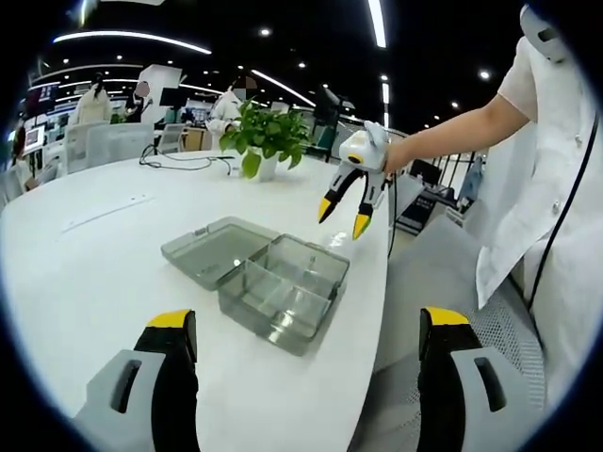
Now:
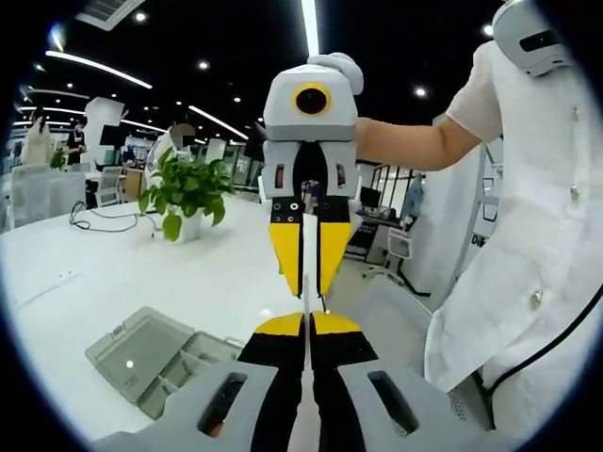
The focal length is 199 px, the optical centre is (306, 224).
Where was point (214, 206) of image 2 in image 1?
[292, 151]
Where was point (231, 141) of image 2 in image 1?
[294, 105]
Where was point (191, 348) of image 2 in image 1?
[275, 248]
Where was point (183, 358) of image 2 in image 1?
[268, 253]
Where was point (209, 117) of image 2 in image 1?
[272, 81]
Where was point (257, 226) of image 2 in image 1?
[326, 179]
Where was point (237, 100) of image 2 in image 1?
[302, 66]
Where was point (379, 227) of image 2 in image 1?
[436, 204]
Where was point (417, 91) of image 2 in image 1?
[481, 74]
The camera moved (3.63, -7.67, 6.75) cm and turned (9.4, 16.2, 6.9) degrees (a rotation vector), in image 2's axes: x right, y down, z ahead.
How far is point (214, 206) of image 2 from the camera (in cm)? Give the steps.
Match in image 1: (292, 151)
Lens distortion: too large to triangulate
Depth by eye ≈ 60.7 cm
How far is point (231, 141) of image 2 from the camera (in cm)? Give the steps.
Match in image 1: (294, 105)
Lens distortion: too large to triangulate
Depth by eye ≈ 462.3 cm
